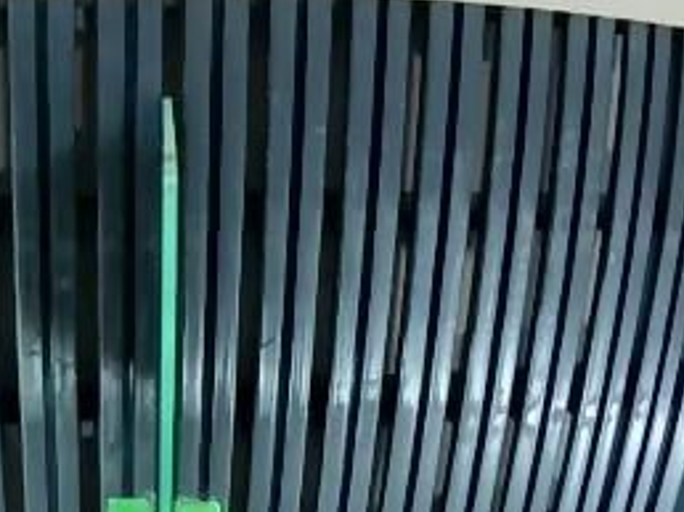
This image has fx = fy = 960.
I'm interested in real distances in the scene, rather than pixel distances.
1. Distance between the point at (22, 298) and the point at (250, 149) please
2.0 inches
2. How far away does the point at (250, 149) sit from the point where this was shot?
7.1 inches
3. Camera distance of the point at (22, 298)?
6.7 inches
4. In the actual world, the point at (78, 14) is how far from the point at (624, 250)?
5.0 inches
